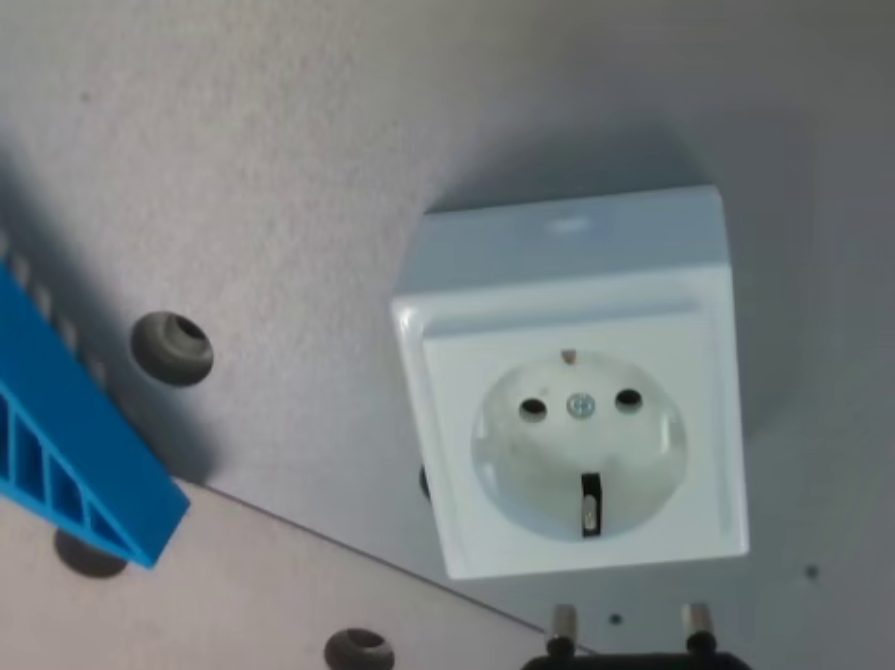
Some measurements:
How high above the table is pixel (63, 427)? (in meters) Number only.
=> 0.025
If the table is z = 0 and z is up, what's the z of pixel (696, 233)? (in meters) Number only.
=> 0.028
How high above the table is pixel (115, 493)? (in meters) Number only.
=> 0.026
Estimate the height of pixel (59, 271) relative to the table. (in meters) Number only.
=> 0.000
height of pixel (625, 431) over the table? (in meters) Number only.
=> 0.034
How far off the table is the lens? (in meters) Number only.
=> 0.235
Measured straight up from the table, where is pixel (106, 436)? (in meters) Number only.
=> 0.016
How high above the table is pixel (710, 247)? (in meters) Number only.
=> 0.036
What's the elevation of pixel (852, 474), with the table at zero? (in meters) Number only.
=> 0.000
